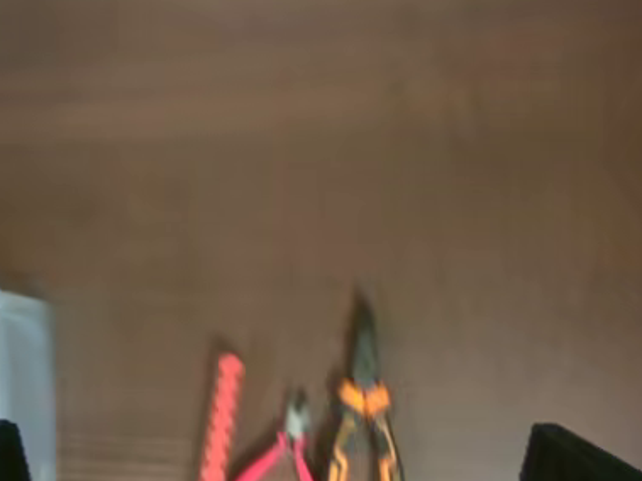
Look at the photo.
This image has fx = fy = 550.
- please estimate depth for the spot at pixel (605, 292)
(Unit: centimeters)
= 40.9
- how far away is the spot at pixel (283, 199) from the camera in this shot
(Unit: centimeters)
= 42.1
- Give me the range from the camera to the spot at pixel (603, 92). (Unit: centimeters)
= 42.9
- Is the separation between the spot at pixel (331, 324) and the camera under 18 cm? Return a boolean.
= False
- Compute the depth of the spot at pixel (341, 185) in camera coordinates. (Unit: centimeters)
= 42.2
